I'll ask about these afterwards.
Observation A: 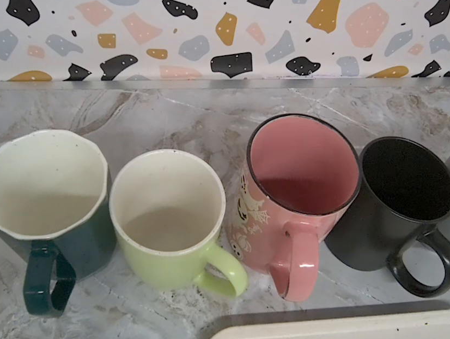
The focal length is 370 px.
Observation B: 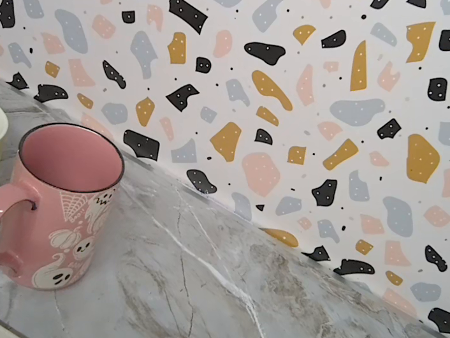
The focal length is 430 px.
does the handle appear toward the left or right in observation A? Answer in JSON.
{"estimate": "right"}
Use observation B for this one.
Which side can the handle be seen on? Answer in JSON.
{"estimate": "left"}
